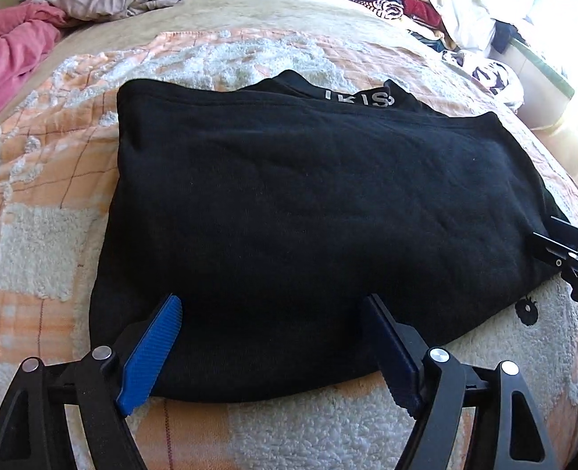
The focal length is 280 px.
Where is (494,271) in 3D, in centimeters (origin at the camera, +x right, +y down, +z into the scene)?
(13.1, 2.4, 13.7)

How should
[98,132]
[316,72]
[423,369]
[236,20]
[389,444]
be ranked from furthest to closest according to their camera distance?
[236,20], [316,72], [98,132], [389,444], [423,369]

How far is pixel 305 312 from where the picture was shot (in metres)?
0.11

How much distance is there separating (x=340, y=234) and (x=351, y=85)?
0.827ft

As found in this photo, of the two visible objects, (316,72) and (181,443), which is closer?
(181,443)

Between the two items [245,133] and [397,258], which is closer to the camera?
[397,258]

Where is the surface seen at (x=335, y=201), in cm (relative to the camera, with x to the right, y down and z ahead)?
(2.4, -1.7, 14.1)

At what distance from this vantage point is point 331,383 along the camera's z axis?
109 mm

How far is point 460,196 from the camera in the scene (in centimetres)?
16.5

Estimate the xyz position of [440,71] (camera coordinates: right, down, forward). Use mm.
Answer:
(341, -352, 455)

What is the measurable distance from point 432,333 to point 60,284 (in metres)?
0.21

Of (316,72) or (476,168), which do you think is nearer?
(476,168)

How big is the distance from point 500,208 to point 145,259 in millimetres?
239

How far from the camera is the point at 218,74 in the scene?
249 mm

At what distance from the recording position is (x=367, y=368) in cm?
11.1

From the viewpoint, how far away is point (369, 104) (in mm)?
250

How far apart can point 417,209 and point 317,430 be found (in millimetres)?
129

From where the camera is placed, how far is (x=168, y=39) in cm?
33.9

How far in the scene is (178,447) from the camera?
0.09 meters

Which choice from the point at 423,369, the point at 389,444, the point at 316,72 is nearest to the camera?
the point at 423,369

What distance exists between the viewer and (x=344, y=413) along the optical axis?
0.343ft

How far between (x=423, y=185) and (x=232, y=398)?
16.4 cm

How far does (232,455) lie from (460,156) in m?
0.26
